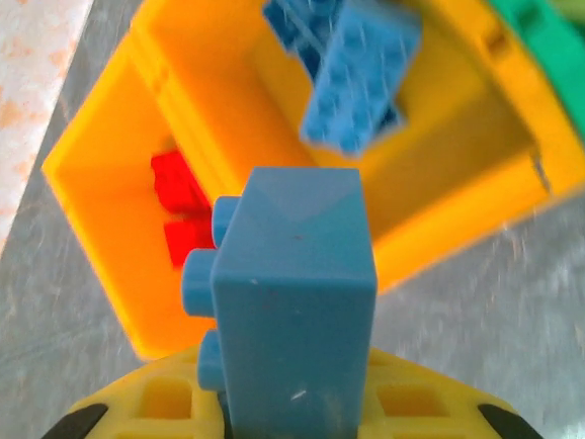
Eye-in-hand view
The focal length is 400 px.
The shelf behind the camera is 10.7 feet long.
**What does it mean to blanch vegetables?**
Boil briefly, then chill in ice water

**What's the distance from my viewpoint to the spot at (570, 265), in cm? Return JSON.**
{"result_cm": 18.6}

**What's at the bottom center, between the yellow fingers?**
A blue toy brick

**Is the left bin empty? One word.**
No

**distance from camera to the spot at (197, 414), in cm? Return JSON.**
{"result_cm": 6.1}

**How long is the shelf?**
10.7 feet

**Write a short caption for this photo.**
A gripper holds a blue toy brick above bins of colorful bricks.

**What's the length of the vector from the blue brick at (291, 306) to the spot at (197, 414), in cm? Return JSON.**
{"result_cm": 2.8}

